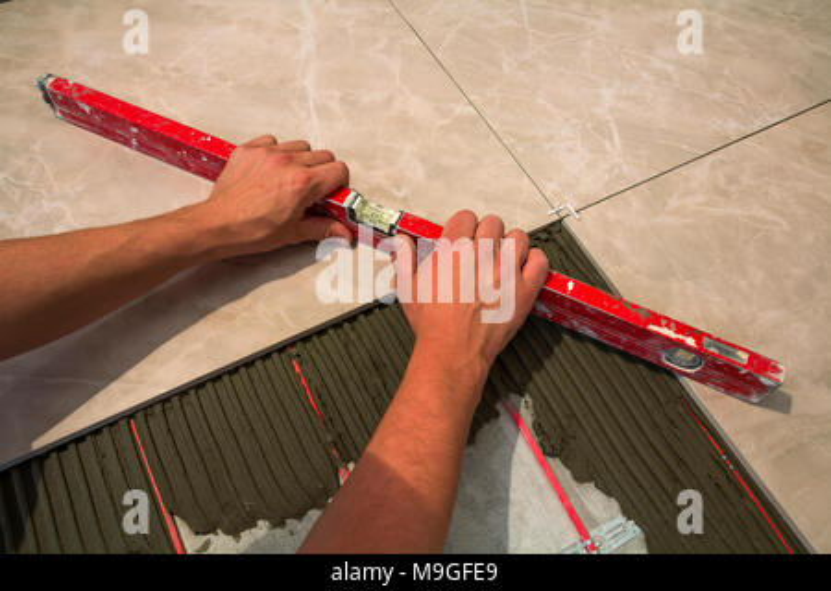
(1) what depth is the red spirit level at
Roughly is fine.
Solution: Roughly 45 centimeters.
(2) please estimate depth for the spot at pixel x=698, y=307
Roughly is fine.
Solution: Approximately 47 centimeters.
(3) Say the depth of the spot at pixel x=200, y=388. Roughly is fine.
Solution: I'd say 44 centimeters.
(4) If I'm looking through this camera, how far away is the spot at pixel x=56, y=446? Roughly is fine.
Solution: Somewhere near 41 centimeters.
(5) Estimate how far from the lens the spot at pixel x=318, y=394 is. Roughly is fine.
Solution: 44 centimeters.
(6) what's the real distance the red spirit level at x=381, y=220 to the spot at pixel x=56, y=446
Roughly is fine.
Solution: About 29 centimeters apart.
